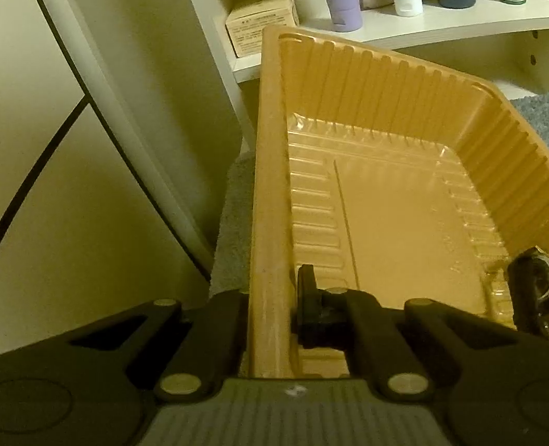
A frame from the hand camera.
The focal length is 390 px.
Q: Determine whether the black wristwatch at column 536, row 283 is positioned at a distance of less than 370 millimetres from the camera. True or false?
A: true
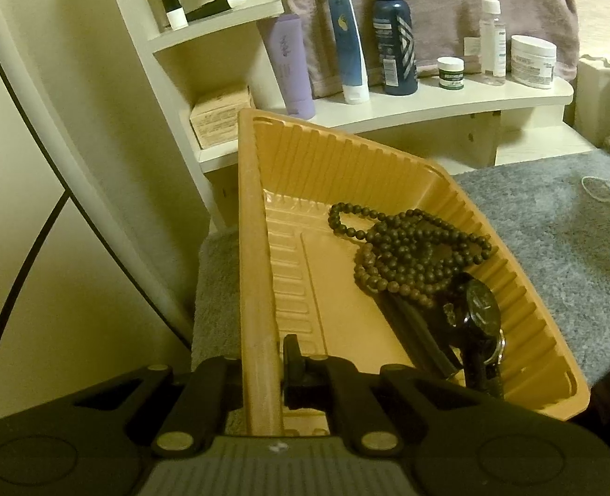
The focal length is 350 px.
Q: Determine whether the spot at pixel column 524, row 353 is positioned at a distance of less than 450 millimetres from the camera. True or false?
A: true
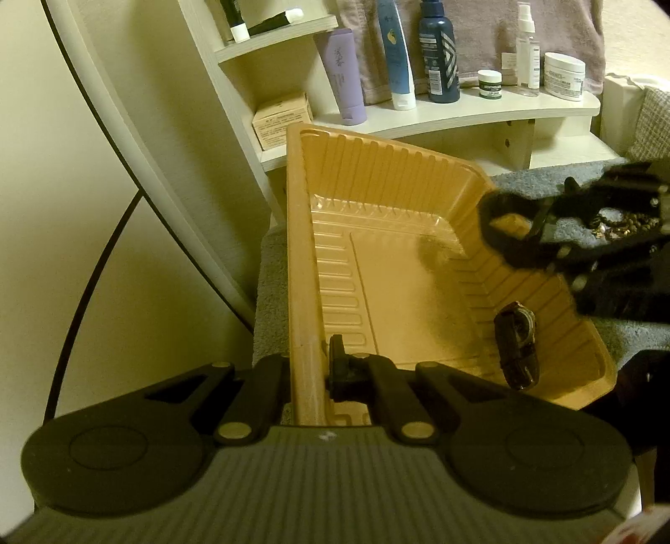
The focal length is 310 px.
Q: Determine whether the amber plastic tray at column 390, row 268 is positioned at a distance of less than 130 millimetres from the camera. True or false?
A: false
